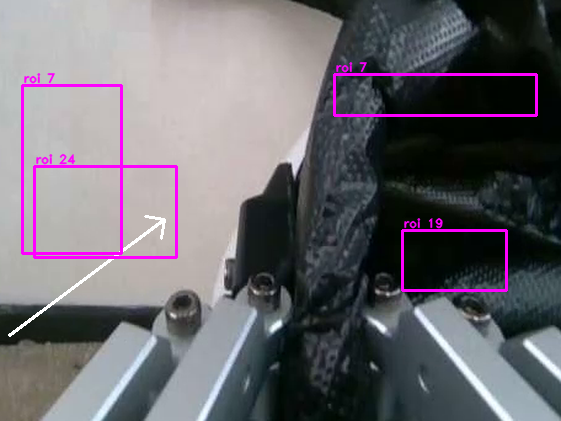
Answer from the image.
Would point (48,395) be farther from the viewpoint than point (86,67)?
Yes
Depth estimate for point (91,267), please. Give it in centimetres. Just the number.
51.1
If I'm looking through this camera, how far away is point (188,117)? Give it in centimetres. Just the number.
44.7
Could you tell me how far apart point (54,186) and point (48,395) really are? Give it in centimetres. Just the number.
21.0
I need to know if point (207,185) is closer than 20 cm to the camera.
No
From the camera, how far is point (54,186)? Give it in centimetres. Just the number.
44.9
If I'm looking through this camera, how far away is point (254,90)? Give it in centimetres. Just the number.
44.9
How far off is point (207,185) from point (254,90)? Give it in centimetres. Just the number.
10.8
